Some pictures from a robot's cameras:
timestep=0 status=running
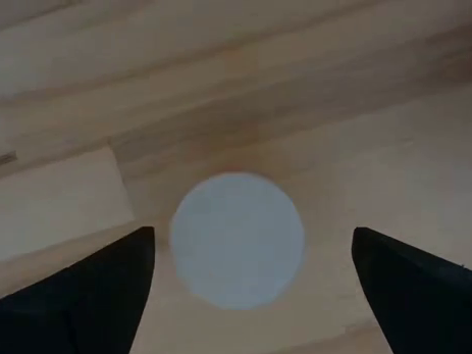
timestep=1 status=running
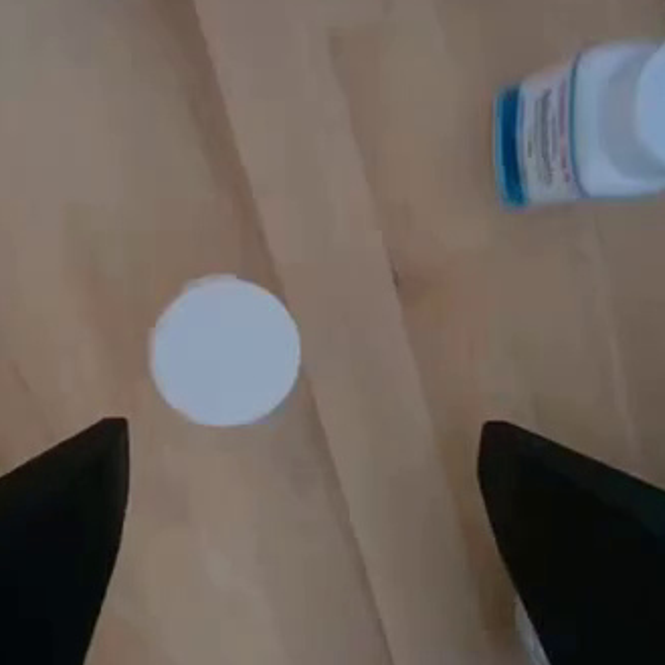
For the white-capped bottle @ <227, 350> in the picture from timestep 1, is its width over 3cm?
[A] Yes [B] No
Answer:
A
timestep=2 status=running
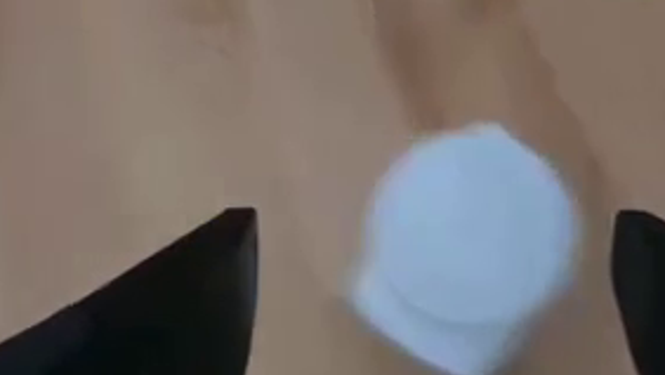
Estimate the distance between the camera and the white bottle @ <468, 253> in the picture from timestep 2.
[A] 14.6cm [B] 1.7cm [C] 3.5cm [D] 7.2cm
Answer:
A
